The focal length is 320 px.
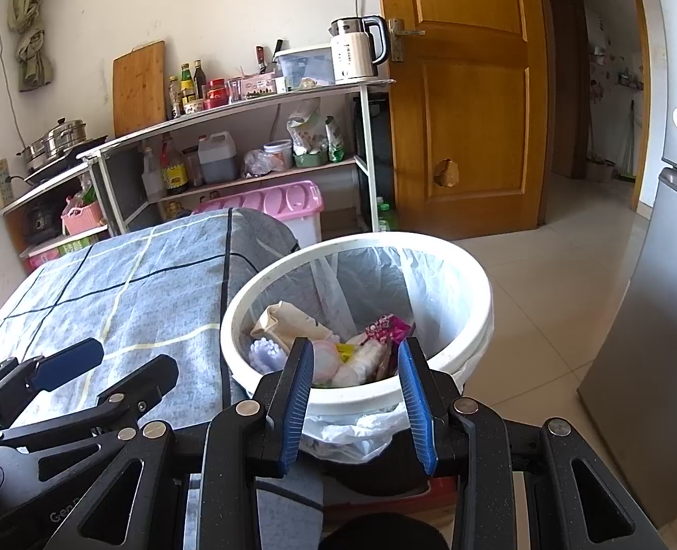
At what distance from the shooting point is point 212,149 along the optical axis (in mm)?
1176

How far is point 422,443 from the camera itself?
75 millimetres

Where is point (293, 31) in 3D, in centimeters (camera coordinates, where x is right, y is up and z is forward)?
(-21.3, 107.8, 109.0)

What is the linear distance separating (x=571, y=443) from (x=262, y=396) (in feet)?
0.278

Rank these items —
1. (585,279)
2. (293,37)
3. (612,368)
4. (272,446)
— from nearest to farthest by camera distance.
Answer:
(272,446) < (612,368) < (585,279) < (293,37)

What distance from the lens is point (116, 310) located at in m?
0.320

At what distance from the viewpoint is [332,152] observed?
4.116 feet

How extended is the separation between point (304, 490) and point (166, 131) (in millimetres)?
1287

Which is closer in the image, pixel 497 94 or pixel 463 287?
pixel 463 287

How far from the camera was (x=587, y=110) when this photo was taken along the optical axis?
177.2cm

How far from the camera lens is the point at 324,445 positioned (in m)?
0.195

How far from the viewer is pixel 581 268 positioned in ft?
3.523

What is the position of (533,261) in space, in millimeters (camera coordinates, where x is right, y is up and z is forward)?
(825, 55, 1164)

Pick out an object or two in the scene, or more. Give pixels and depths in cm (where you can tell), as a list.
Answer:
- white trash bin [463,350]: 18.6 cm
- clear plastic liner [350,432]

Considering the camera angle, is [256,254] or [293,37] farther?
[293,37]

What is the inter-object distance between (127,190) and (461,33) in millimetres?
1469

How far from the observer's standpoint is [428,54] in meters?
0.927

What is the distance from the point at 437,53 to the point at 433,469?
1.273m
